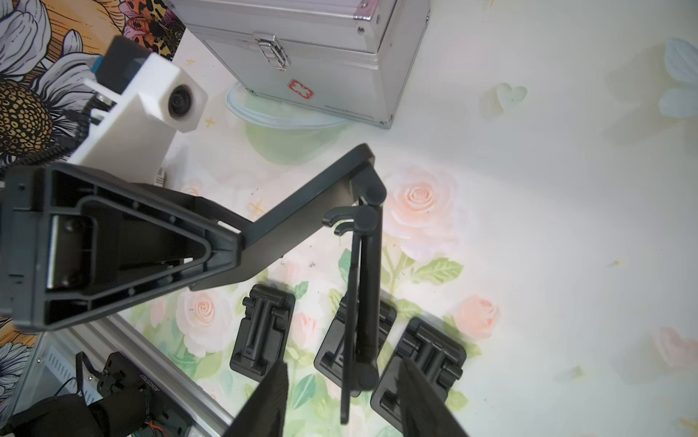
From the hand's current position, the silver case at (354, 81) is to the right.
Along where the gripper points, the separation between its tips and the silver case is 246 millimeters.
